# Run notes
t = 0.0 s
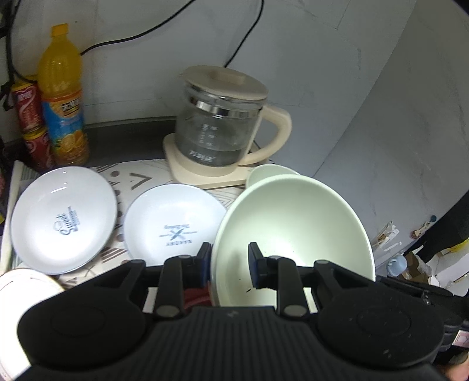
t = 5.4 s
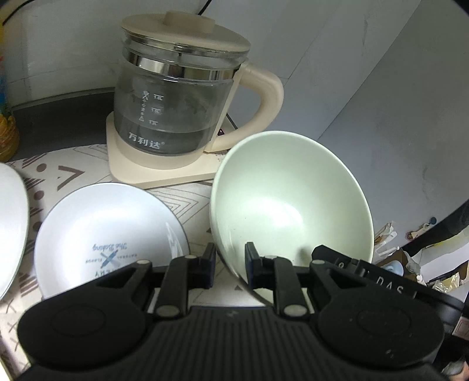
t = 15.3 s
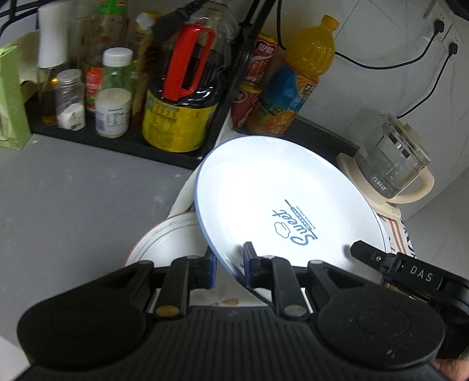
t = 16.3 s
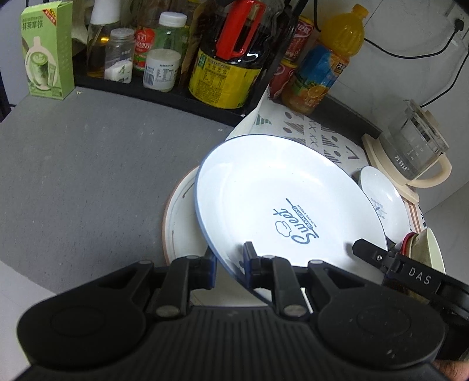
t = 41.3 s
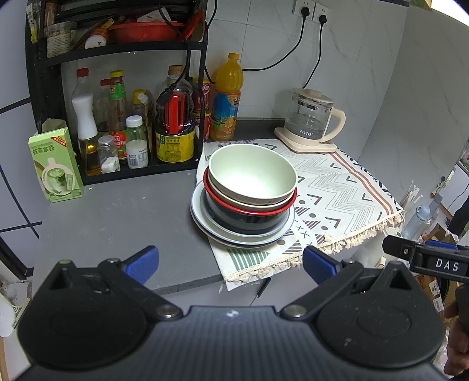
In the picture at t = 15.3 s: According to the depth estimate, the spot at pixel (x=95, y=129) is 28.6 cm from the camera.
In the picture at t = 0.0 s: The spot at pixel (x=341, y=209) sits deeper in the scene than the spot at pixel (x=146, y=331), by 13.1 cm.
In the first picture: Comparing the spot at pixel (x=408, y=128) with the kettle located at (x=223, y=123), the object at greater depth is the spot at pixel (x=408, y=128).
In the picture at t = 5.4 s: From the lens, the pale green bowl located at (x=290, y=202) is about 21.4 cm away.
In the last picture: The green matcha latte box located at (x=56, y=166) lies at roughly 35.4 cm from the camera.
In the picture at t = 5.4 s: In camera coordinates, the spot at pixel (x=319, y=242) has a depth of 20.1 cm.
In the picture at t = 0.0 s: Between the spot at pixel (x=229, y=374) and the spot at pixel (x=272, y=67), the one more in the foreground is the spot at pixel (x=229, y=374).
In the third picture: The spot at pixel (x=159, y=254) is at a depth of 21.6 cm.
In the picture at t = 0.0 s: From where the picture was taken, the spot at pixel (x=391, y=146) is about 71.7 cm away.
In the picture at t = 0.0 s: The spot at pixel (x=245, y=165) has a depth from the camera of 46.5 cm.
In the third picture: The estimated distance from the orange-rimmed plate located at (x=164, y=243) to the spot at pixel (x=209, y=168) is 9.9 cm.
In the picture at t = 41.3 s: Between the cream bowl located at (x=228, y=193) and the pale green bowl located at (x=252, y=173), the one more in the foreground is the cream bowl.
